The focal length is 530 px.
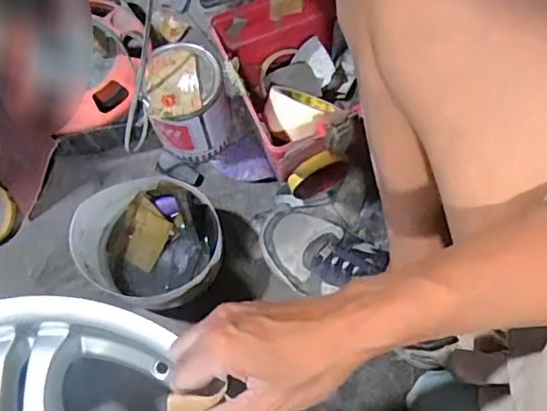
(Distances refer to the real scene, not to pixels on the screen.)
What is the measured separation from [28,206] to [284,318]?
0.486 meters

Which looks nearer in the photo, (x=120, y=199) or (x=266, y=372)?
(x=266, y=372)

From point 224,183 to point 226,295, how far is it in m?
0.149

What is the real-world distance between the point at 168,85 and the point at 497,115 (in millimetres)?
400

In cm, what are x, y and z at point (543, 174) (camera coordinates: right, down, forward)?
(16.8, -1.9, 32.9)

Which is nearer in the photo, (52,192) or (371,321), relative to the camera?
(371,321)

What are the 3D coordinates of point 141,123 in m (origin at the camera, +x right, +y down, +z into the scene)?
(-0.172, -0.106, 0.690)

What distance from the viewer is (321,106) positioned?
68.1 centimetres

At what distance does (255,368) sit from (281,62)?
1.581 ft

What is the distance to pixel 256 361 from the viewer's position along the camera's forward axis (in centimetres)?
32.8

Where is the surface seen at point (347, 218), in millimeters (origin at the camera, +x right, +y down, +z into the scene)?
(98, 17, 705)

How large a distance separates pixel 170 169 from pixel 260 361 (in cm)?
42.1

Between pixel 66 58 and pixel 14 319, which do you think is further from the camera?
pixel 66 58

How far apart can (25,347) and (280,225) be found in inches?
11.89

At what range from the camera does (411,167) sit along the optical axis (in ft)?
1.395

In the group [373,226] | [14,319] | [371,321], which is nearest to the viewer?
[371,321]

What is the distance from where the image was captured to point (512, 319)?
0.306 m

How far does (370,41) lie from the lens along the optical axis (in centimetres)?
35.0

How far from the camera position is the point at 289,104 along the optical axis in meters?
0.622

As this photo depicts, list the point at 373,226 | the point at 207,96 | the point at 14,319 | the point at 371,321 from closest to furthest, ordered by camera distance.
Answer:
1. the point at 371,321
2. the point at 14,319
3. the point at 207,96
4. the point at 373,226

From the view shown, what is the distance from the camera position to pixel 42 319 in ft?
1.534

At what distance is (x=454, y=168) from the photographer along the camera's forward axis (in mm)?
353

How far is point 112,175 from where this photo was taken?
0.715m
